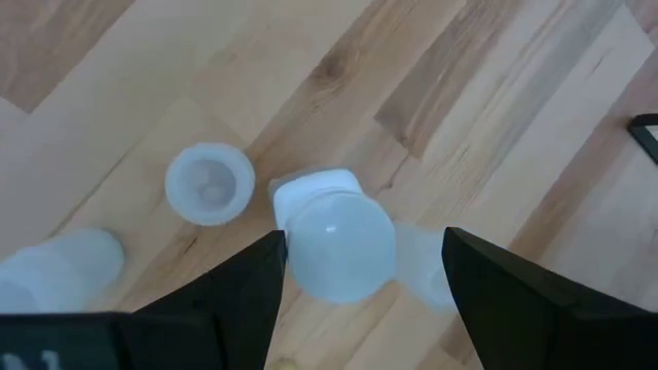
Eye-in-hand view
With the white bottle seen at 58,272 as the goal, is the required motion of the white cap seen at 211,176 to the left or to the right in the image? left
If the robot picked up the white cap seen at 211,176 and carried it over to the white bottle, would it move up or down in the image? down
